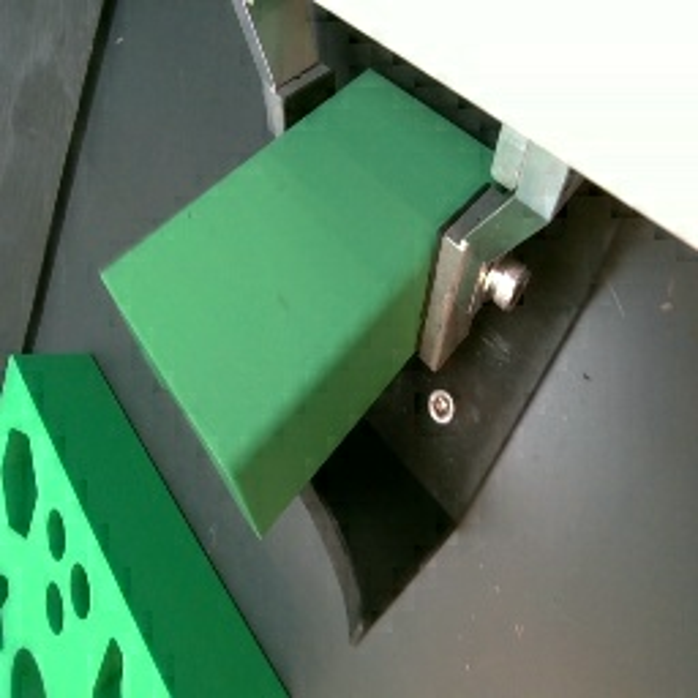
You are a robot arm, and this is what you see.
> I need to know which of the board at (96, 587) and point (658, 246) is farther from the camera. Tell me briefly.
The board at (96, 587) is the more distant one.
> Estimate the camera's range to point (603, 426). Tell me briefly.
Estimated at 0.138 metres.
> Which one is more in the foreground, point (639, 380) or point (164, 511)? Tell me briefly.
Point (639, 380) is closer to the camera.
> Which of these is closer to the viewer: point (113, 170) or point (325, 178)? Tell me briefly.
Point (325, 178), it seems.
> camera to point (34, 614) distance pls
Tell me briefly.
Estimated at 0.251 metres.
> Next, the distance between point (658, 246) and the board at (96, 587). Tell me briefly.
Somewhere around 0.262 metres.
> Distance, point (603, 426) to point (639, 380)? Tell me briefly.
Around 0.015 metres.
